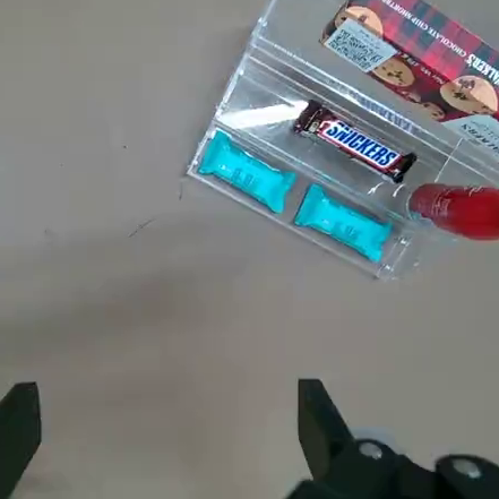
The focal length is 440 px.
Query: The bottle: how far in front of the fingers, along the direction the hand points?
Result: 25.2 cm.
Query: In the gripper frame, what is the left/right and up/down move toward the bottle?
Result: 26.2 cm right; 4.1 cm up.
